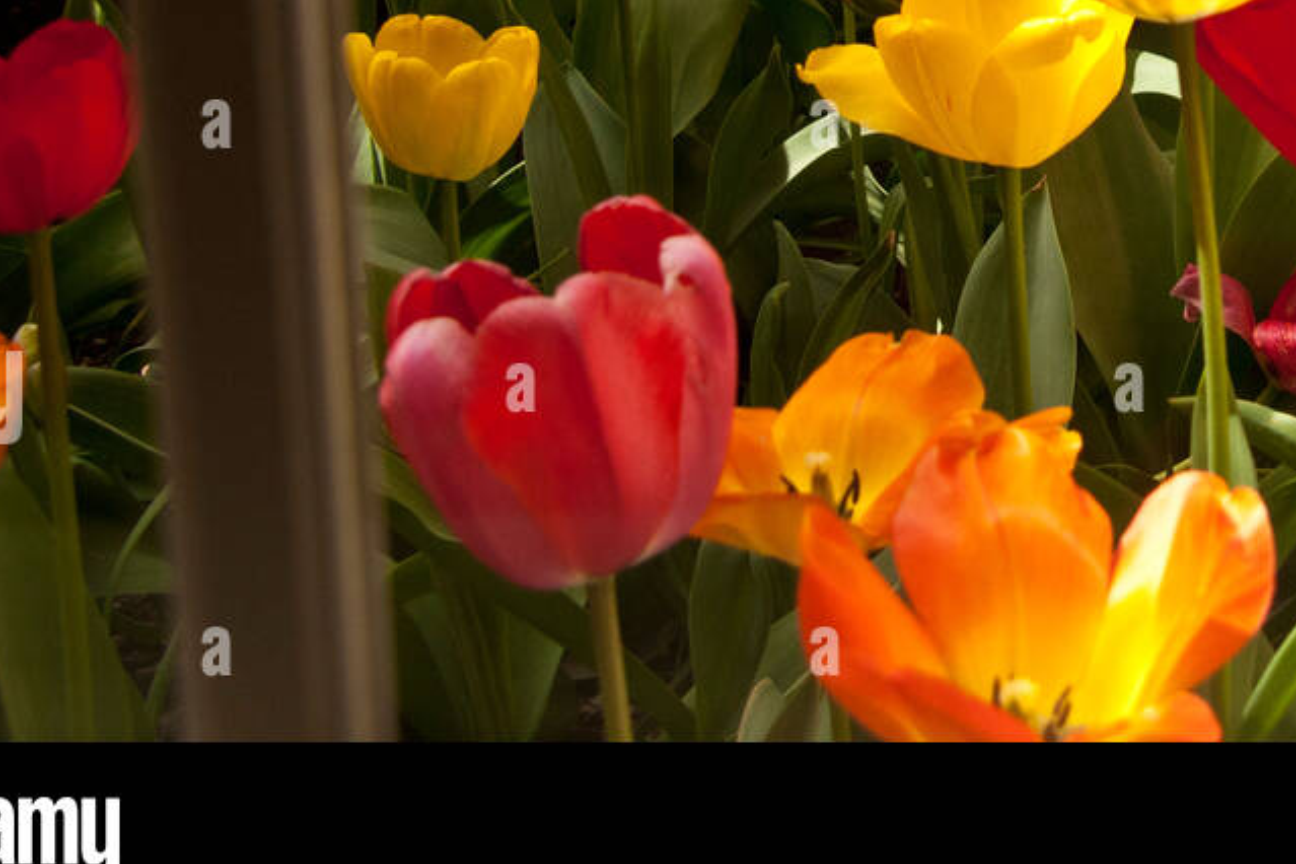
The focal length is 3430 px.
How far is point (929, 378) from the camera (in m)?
0.71
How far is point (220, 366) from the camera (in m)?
0.46
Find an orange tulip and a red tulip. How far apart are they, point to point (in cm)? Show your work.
Orange tulip: pixel (1037, 601), depth ≈ 61.7 cm
Red tulip: pixel (568, 398), depth ≈ 58.6 cm
Difference in the image plane ≈ 8.9 cm
Depth difference = 61.7 − 58.6 = 3.1 cm
Distance = √(difference in the image plane² + depth difference²) = √(8.9² + 3.1²) = 9.4 cm
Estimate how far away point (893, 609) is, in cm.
59.8
